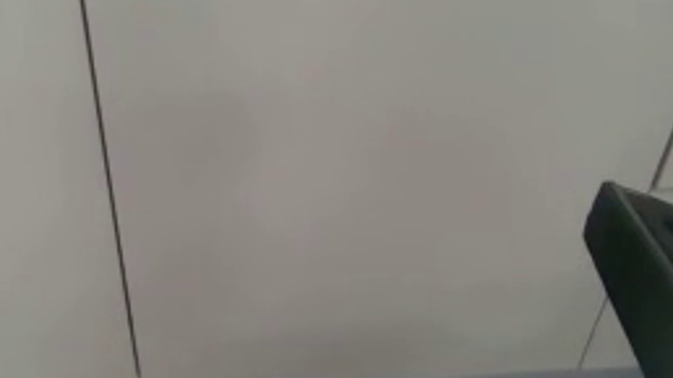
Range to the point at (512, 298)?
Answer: Maybe 29.7 in.
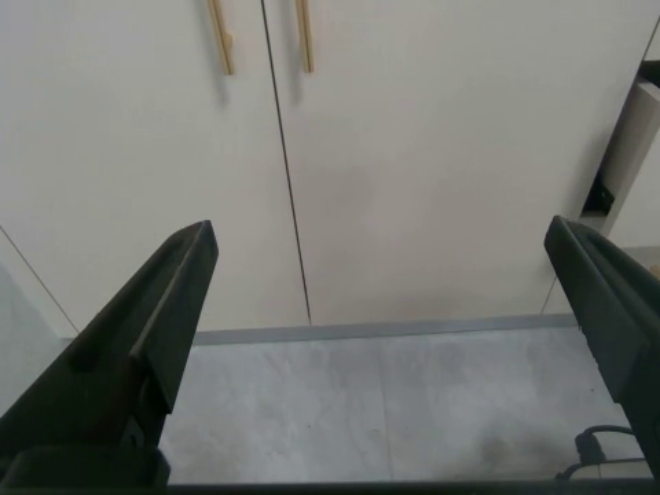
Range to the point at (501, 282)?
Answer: Maybe 28.7 in.
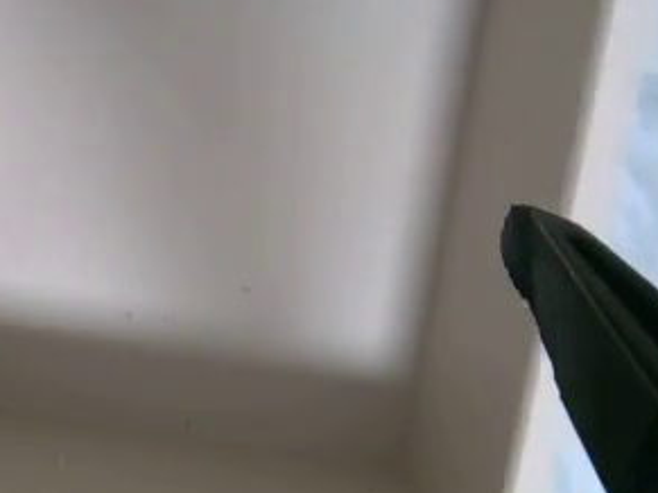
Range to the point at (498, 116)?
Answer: Maybe 16.0 in.
